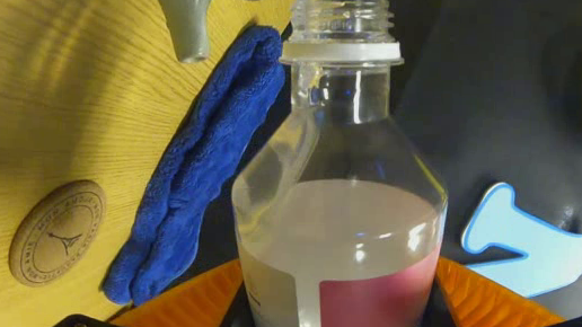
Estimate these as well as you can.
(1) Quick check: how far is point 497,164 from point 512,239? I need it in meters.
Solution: 0.132 m
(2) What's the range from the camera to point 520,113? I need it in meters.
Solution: 0.401 m
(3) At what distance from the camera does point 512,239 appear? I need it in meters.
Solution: 0.427 m
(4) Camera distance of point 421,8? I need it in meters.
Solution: 0.399 m
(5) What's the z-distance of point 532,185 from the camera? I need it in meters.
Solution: 0.414 m
